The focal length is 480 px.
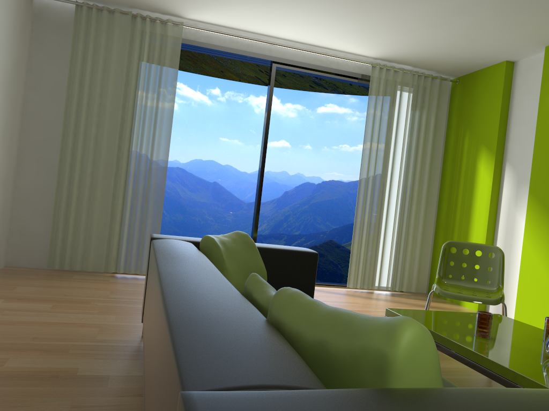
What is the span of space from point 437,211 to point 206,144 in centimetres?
664

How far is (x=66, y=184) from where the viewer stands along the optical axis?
4546 mm

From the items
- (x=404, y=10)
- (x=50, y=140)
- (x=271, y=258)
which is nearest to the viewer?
(x=271, y=258)

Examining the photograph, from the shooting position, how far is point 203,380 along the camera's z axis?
0.71 meters

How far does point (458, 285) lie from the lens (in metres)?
3.63

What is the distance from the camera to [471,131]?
5.35m

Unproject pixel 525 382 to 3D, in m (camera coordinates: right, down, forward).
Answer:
(0.94, 0.67, 1.79)

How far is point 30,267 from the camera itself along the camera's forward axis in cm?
461

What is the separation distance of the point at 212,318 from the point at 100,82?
4166mm

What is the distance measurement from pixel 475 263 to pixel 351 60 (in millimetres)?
2717

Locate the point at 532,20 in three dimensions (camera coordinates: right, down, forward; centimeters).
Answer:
(214, -154, 394)

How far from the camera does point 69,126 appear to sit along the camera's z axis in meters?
4.54

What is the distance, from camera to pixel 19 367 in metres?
2.20

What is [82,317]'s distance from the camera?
3.14 meters

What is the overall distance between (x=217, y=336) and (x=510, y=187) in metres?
4.68

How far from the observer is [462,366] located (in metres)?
2.98

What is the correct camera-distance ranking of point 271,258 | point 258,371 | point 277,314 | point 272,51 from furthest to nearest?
point 272,51
point 271,258
point 277,314
point 258,371

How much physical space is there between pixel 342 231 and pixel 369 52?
667cm

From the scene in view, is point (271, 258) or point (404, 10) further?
point (404, 10)

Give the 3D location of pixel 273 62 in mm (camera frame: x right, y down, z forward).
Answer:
(-15, -1575, 5221)

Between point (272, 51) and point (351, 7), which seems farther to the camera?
point (272, 51)

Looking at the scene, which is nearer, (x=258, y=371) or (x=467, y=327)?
(x=258, y=371)

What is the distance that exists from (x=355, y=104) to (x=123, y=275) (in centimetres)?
809
